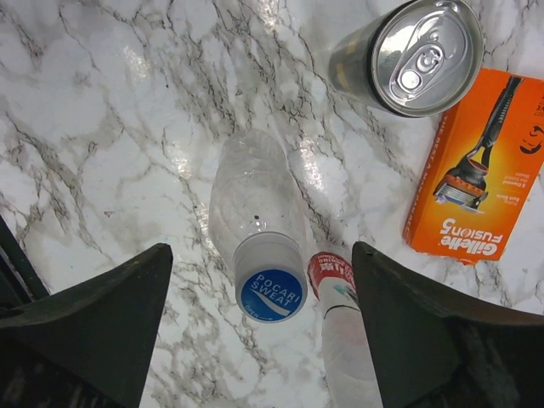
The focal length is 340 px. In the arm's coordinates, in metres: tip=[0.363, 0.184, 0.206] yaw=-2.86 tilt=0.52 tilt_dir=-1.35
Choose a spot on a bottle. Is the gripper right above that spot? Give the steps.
Bottle: at (352, 382)
Where the gripper would land: (260, 249)
Gap right in the picture ≈ 0.053 m
Gap up in the picture ≈ -0.101 m
Picture right, in the arm's axes = (cos(yaw), sin(yaw)) = (cos(-2.86), sin(-2.86)) = (-0.961, -0.278)
Picture up, in the arm's axes = (-sin(yaw), cos(yaw)) = (0.278, -0.961)
Move = gap right * picture right + gap up * picture up = 0.053 * (-0.961, -0.278) + (-0.101) * (0.278, -0.961) = (-0.079, 0.082) m
Goal = tip + move = (0.363, 0.184) + (-0.079, 0.082) = (0.284, 0.266) m
Distance to move = sqrt((-0.079)^2 + 0.082^2) = 0.114 m
Lined up (within 0.02 m)? 0.114 >= 0.02, so no
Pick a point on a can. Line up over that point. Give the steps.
Can: at (410, 64)
Where the gripper would land: (260, 249)
Gap right in the picture ≈ 0.076 m
Gap up in the picture ≈ 0.078 m
Picture right, in the arm's axes = (cos(yaw), sin(yaw)) = (cos(-2.86), sin(-2.86)) = (-0.961, -0.278)
Picture up, in the arm's axes = (-sin(yaw), cos(yaw)) = (0.278, -0.961)
Move = gap right * picture right + gap up * picture up = 0.076 * (-0.961, -0.278) + 0.078 * (0.278, -0.961) = (-0.051, -0.096) m
Goal = tip + move = (0.363, 0.184) + (-0.051, -0.096) = (0.312, 0.088) m
Distance to move = sqrt((-0.051)^2 + (-0.096)^2) = 0.109 m
Already lined up (within 0.02 m)? 0.109 >= 0.02, so no
